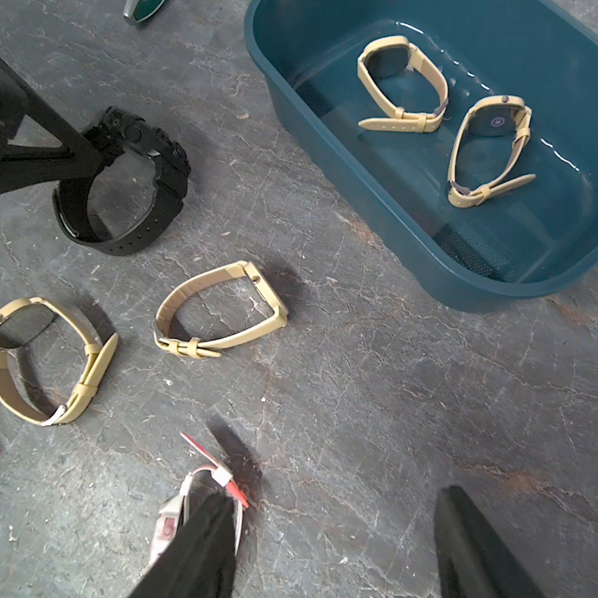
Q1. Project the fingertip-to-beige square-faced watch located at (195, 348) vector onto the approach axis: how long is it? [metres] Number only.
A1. 0.122

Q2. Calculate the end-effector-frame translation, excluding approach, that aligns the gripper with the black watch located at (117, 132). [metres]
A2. left 0.130; up 0.068

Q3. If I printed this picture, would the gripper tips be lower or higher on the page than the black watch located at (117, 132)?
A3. Lower.

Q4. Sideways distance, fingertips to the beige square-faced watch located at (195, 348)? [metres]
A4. left 0.078

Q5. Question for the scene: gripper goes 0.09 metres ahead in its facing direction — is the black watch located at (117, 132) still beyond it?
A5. Yes.

